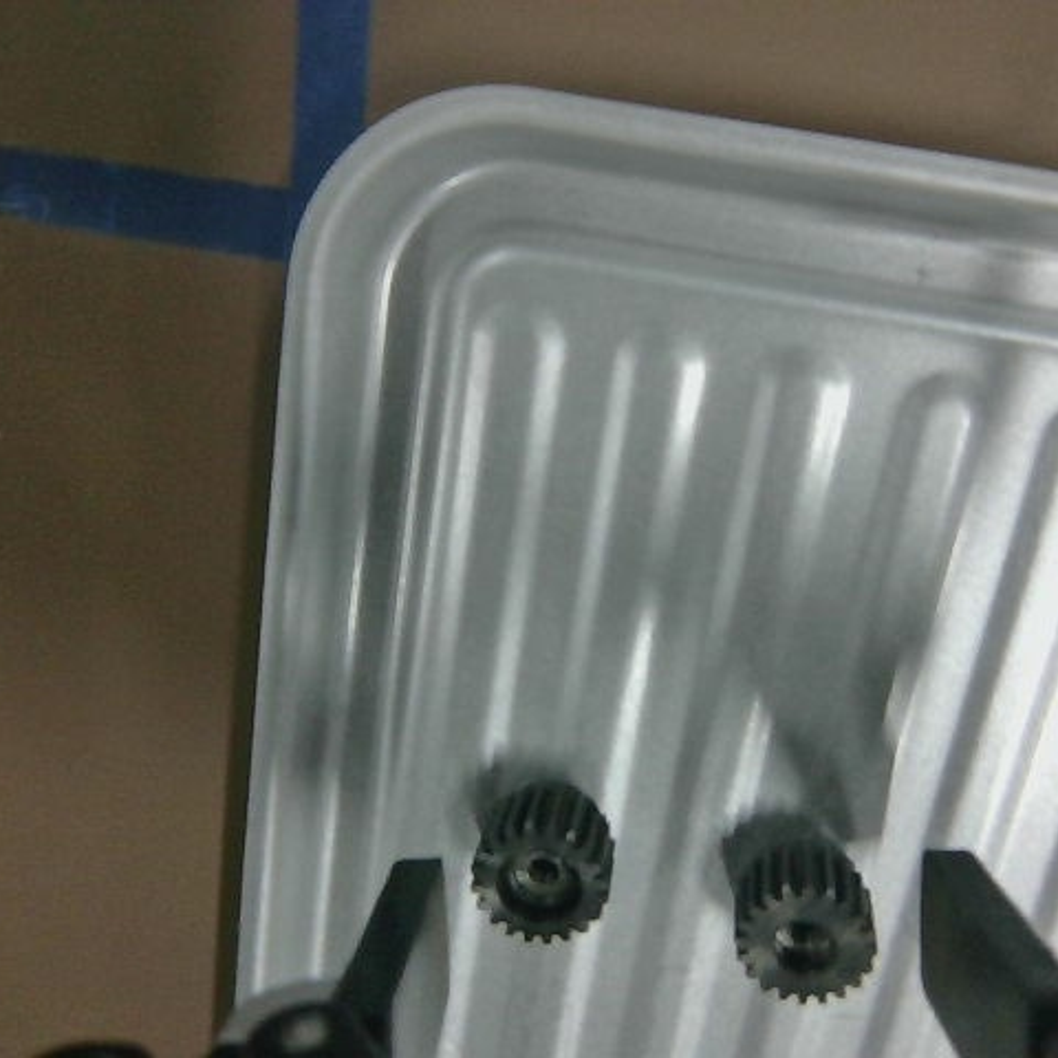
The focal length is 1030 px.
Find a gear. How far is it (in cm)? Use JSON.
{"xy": [543, 865], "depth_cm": 15.9}
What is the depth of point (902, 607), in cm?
15.1
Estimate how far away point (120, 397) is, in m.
0.153
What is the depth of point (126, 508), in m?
0.158
